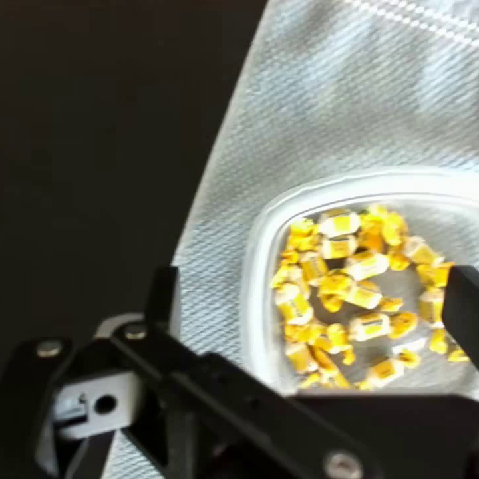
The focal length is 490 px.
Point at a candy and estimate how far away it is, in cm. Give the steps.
Position in the image: (365, 265)
Opposite edges: (345, 271), (386, 257)
Apparent size = √((386 − 345)² + (271 − 257)²) = 43 px
Real size ≈ 2.8 cm
Distance = focal length × real size / apparent size = 490 × 2.8 / 43 = 31.9 cm
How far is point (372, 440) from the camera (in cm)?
8.5
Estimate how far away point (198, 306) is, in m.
0.342
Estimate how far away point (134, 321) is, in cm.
12.0
